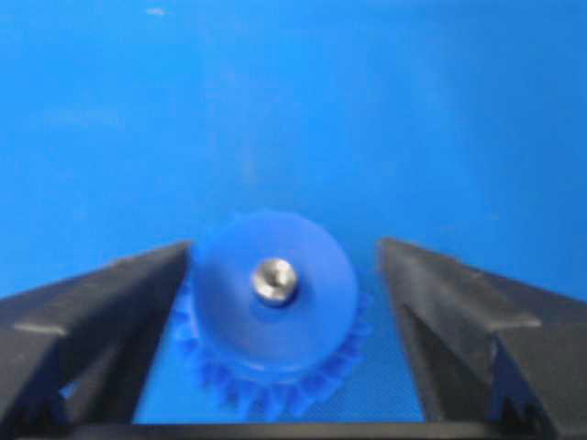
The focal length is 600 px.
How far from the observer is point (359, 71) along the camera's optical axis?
10.58 inches

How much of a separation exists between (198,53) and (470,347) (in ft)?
0.666

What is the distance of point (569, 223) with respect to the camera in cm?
24.6

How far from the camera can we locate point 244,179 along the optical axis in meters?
0.238

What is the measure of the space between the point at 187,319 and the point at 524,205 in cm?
14.9

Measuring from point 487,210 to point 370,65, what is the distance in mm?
84

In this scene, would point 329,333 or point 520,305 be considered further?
point 329,333

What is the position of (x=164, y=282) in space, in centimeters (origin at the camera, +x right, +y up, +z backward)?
(-3.0, -1.3, -14.2)

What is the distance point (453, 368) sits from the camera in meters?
0.127

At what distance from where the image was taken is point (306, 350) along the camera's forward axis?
6.56 inches

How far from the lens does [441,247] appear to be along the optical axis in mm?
234

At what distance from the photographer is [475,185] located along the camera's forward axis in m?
0.249

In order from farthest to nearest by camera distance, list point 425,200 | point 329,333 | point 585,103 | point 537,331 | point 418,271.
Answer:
1. point 585,103
2. point 425,200
3. point 329,333
4. point 418,271
5. point 537,331

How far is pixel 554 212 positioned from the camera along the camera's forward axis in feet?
0.811

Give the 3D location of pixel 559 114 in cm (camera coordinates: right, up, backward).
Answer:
(12.3, 5.2, -27.1)

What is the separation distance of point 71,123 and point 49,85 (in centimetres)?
2.1

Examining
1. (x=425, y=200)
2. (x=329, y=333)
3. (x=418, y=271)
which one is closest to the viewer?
(x=418, y=271)

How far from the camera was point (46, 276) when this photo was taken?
0.695ft

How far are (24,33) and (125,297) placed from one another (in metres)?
0.193

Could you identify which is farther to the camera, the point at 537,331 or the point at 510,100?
the point at 510,100

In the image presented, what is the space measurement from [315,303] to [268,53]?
139mm

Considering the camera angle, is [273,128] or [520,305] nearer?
[520,305]

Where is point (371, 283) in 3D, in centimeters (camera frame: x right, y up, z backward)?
(3.1, -2.1, -22.4)
